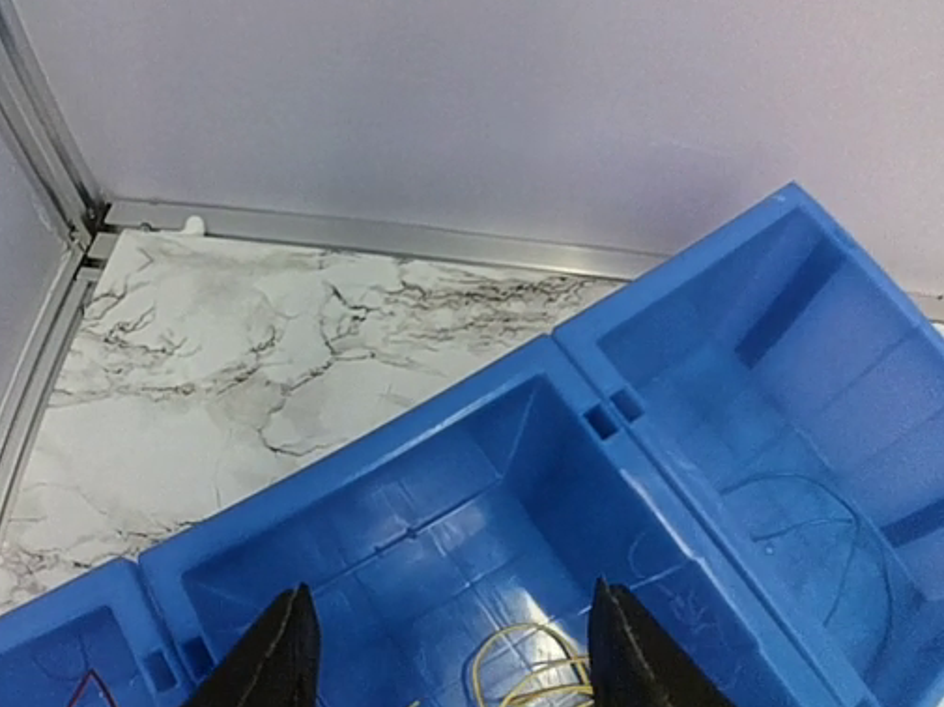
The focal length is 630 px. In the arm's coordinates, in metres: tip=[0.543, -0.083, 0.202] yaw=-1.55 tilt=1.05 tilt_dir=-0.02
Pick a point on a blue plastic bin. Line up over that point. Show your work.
Blue plastic bin: pixel (10, 672)
Going straight down, the gripper lands at: (432, 658)
Offset right in the image ≈ -0.141 m
Offset up in the image ≈ -0.026 m
Image right, in the arm's axes = (cos(yaw), sin(yaw)) = (cos(-1.55), sin(-1.55)) = (0.021, -1.000)
Image up, in the arm's axes = (-sin(yaw), cos(yaw)) = (1.000, 0.021)
Move = offset right × image right + offset up × image up = -0.141 × (0.021, -1.000) + (-0.026) × (1.000, 0.021) = (-0.029, 0.140) m
Goal = tip + move = (0.543, -0.083) + (-0.029, 0.140) = (0.514, 0.057) m
Length of the move = √((-0.029)² + 0.140²) = 0.143 m
Already lined up (within 0.02 m)? 0.143 ≥ 0.02, so no
